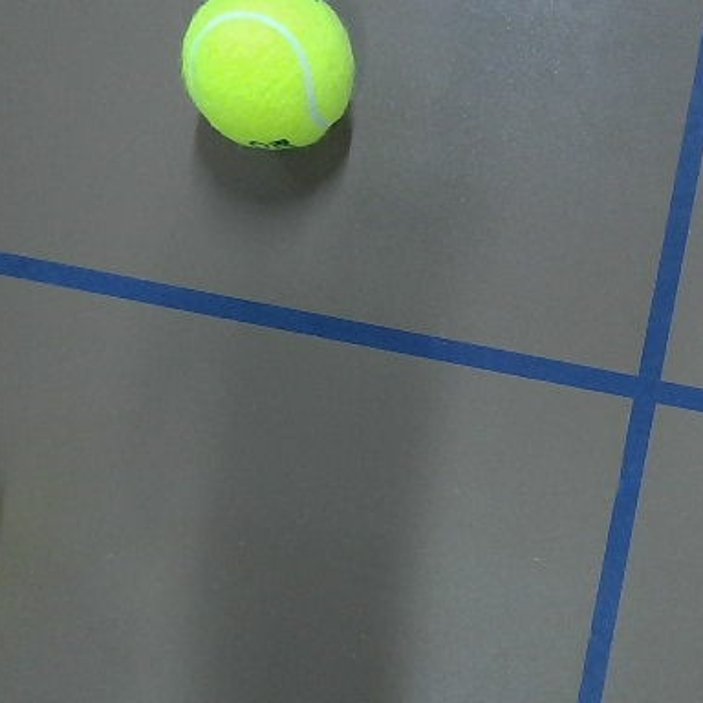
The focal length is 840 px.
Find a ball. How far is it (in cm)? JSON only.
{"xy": [268, 66], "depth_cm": 32.2}
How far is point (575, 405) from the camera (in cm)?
37.5
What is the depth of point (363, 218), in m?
0.38
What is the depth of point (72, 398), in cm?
37.8
